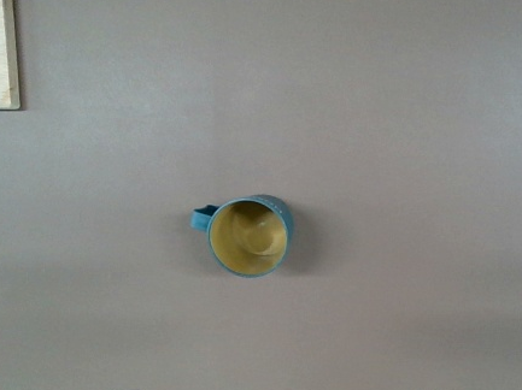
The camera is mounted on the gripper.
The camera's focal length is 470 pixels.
[INFO] the cup grasp width (centimetres): 8.7
